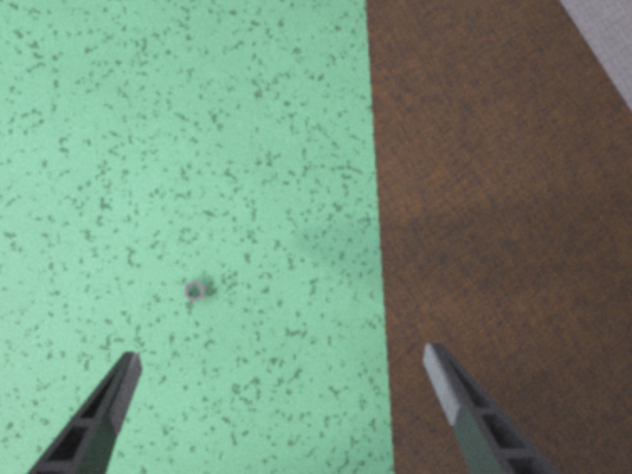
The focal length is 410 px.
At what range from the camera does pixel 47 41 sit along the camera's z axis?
198mm

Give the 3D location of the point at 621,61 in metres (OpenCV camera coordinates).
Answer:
(1.102, -0.639, 1.625)

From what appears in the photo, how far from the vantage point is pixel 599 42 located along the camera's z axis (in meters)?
1.606

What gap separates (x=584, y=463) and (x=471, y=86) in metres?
0.235

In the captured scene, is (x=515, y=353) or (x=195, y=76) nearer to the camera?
(x=195, y=76)

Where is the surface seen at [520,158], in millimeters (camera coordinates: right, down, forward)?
(126, -49, 273)

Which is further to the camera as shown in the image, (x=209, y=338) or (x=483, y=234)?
(x=483, y=234)

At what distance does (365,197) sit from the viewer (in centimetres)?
23.8

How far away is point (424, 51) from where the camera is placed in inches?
10.31

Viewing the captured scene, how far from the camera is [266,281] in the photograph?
216mm

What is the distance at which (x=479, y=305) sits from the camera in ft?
0.827

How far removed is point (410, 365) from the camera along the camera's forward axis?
0.235m

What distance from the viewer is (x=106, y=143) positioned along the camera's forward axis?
0.657 feet

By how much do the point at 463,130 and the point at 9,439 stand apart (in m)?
0.290

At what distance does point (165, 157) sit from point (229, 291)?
7.7 centimetres

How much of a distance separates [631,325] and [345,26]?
0.846 feet
